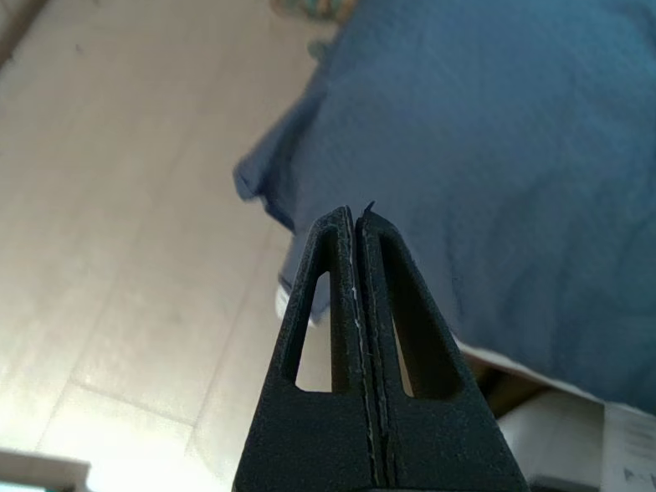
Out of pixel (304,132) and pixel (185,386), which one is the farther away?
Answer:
pixel (185,386)
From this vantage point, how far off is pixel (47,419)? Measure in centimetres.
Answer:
83.3
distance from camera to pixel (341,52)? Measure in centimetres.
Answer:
37.3
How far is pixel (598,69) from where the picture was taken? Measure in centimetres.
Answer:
34.1
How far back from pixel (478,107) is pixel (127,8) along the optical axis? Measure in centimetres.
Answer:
75.4
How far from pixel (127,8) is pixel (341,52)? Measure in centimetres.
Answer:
91.1
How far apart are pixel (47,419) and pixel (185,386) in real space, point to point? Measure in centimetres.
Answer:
22.1
